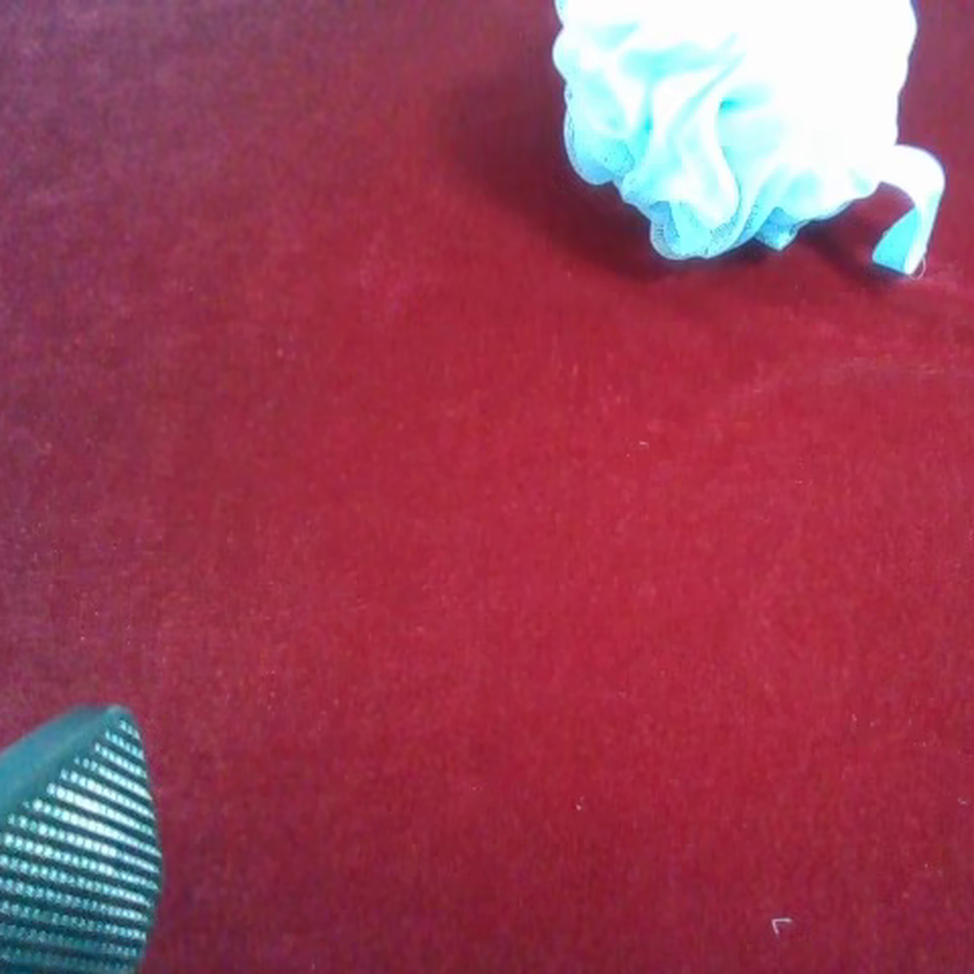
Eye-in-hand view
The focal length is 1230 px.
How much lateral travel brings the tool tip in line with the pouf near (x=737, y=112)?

4 centimetres right, more or less.

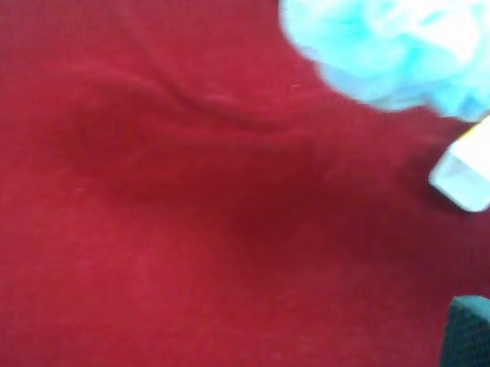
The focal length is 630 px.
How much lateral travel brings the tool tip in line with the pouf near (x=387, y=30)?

10 centimetres right, more or less.

